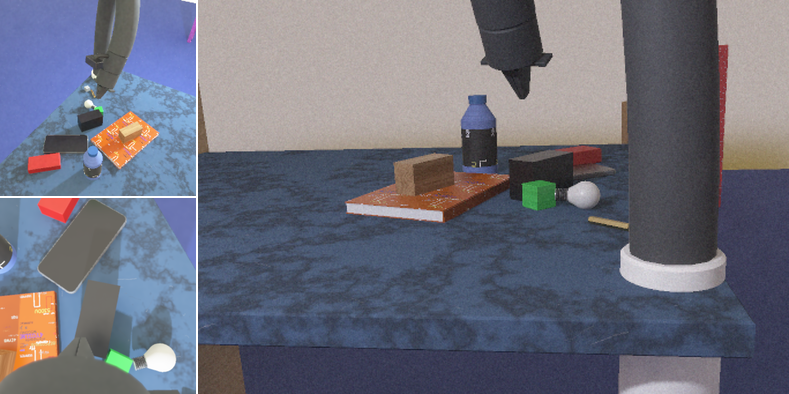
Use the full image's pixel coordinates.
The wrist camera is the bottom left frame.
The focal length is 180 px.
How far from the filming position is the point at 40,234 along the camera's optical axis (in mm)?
304

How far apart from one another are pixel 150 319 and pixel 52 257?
0.183m

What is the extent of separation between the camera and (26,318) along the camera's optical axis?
26.0 centimetres

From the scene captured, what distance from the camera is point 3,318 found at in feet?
0.857

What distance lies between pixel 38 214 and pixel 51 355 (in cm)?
24.3

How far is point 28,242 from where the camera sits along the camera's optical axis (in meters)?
0.302

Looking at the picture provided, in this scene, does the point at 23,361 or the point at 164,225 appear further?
the point at 164,225

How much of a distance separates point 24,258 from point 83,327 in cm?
16.8

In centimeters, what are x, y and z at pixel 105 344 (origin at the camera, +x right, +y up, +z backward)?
(0.9, -5.8, -21.2)

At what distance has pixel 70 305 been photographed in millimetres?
278

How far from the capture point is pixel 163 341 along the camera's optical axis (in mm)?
265

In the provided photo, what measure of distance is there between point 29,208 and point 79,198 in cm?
9.3

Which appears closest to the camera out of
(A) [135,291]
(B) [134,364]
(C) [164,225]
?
(B) [134,364]

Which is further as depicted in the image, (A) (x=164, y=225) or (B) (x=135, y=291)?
(A) (x=164, y=225)

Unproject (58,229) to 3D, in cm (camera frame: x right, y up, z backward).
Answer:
(-6.8, 11.5, -30.5)

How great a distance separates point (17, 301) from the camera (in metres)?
0.266

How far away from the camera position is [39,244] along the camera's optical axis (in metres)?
0.300
